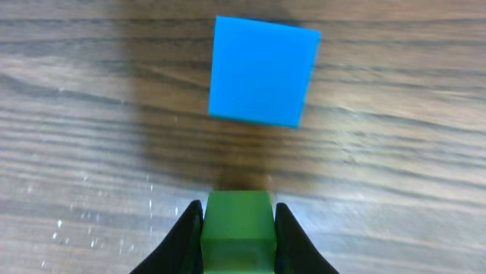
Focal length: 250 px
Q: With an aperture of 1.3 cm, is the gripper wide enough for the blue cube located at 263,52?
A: no
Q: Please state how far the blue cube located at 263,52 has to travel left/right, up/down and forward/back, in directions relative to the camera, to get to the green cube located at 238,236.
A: left: 0.7 cm, down: 5.4 cm, forward: 1.1 cm
